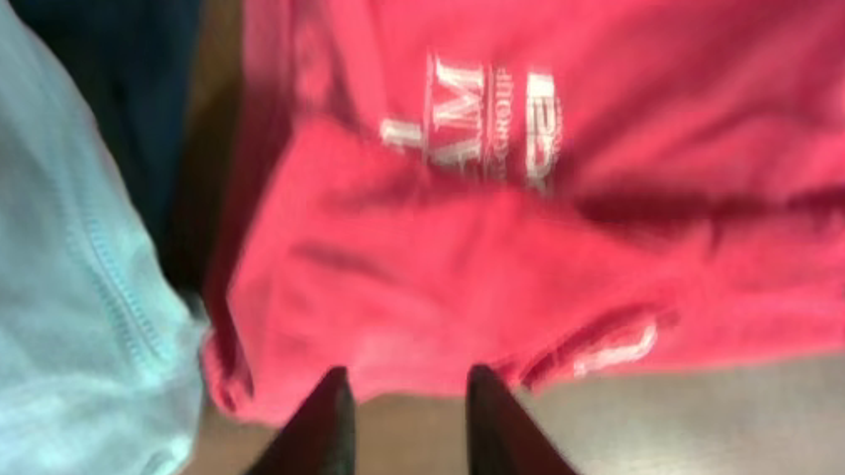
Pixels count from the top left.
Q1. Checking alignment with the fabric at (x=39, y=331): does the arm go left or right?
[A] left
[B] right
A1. A

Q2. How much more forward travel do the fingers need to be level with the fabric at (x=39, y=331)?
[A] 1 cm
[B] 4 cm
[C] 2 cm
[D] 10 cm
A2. B

